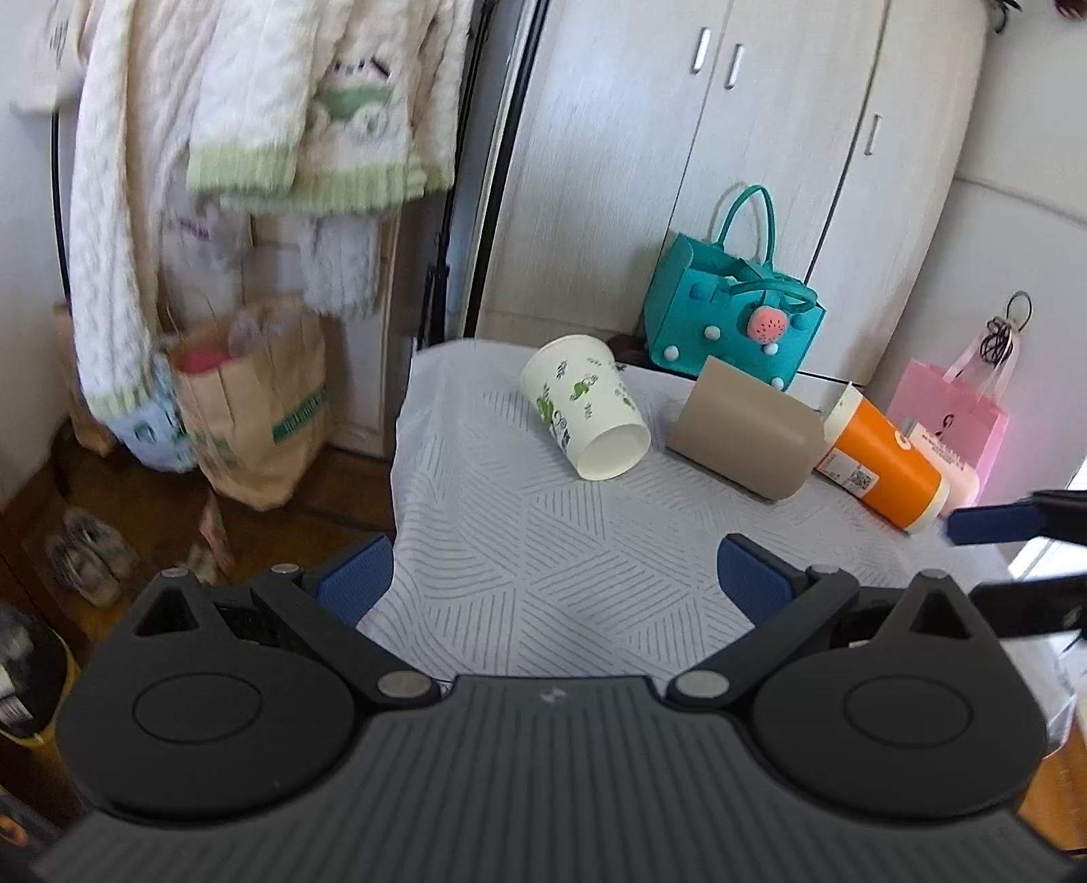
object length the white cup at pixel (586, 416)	0.100 metres
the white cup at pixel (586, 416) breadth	0.056 metres
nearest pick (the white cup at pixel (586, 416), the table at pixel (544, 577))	The table
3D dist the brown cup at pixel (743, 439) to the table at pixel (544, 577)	0.170 metres
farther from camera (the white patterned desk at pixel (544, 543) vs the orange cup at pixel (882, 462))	The orange cup
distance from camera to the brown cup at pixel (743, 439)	0.329 metres
